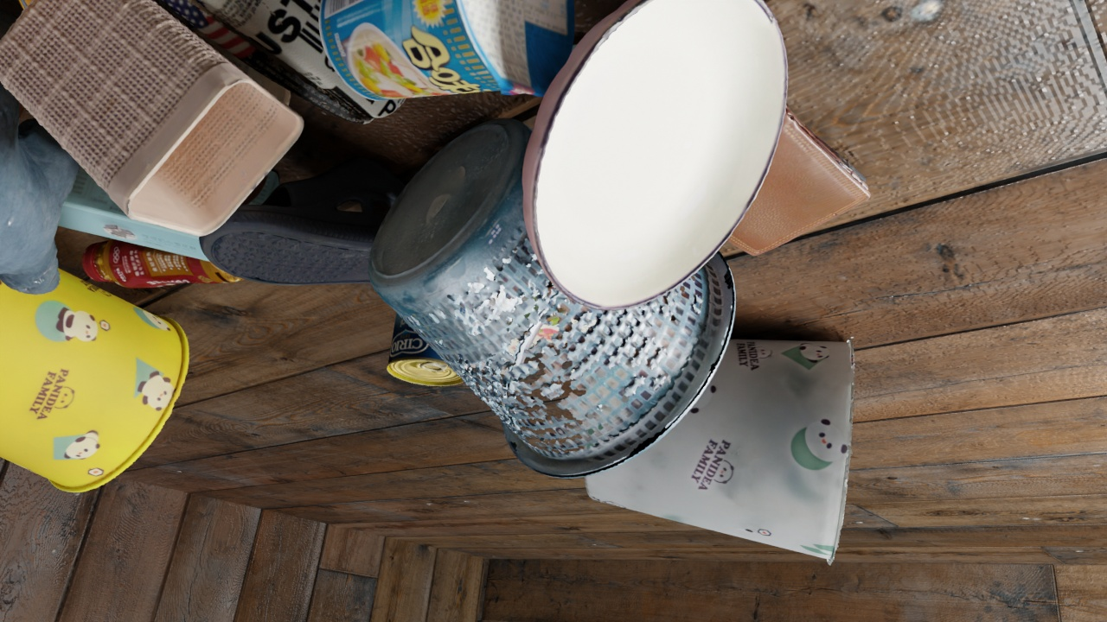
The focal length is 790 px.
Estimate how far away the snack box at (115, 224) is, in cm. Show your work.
Edges: (65, 201), (262, 202)
True size ≈ 15.8 cm
Apparent size = √((262 - 65)² + (202 - 201)²) = 197 px
Depth = focal length · true size / apparent size = 790 · 15.8 / 197 = 63.4 cm
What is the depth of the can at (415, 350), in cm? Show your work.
Edges: (395, 316), (462, 383)
True size ≈ 9.1 cm
Apparent size = √((462 - 395)² + (383 - 316)²) = 95 px
Depth = focal length · true size / apparent size = 790 · 9.1 / 95 = 75.7 cm
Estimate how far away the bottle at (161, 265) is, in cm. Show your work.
Edges: (86, 248), (240, 280)
True size ≈ 15.2 cm
Apparent size = √((240 - 86)² + (280 - 248)²) = 157 px
Depth = focal length · true size / apparent size = 790 · 15.2 / 157 = 76.5 cm
